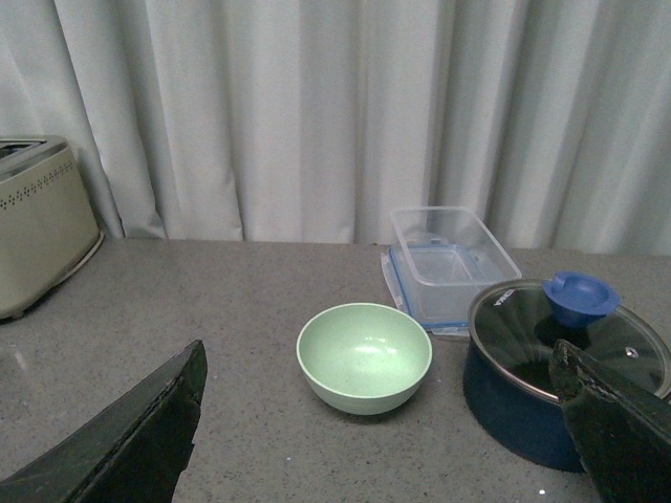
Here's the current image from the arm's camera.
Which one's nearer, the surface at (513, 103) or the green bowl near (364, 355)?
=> The green bowl near (364, 355).
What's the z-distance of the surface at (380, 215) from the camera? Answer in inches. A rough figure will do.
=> About 27 inches.
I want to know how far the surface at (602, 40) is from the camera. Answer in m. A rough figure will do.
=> About 0.55 metres.
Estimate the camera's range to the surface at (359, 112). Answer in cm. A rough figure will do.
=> About 62 centimetres.
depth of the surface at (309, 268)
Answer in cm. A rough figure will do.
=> About 64 centimetres.
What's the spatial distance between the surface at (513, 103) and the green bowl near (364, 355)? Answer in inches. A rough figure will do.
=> About 17 inches.
